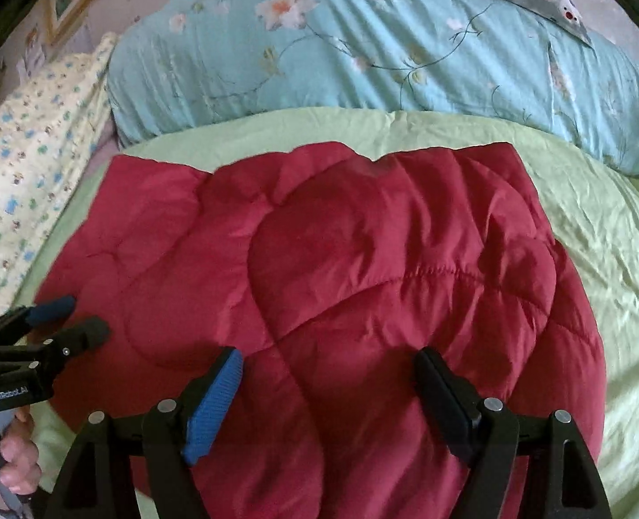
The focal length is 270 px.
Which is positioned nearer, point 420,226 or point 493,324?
point 493,324

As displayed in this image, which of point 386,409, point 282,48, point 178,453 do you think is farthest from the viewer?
point 282,48

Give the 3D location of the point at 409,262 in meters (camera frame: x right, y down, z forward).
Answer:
(0.046, 0.001, 0.135)

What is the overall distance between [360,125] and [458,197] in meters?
0.34

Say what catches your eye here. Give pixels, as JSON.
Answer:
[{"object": "green sheet", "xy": [621, 257]}]

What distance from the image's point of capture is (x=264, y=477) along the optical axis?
0.08 metres

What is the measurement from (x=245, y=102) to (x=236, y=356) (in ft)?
1.76

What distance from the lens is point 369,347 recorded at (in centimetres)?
11.1

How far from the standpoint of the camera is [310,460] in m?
0.08

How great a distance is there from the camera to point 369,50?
36.2cm

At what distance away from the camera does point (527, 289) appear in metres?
0.11

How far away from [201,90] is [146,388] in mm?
590

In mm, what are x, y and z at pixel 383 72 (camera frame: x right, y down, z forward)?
(109, -332, 387)

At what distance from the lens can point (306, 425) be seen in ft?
0.31

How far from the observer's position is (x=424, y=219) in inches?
5.72

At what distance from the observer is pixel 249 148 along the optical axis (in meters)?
0.43

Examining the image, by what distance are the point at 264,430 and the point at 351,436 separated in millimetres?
36

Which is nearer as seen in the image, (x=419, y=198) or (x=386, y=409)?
(x=386, y=409)
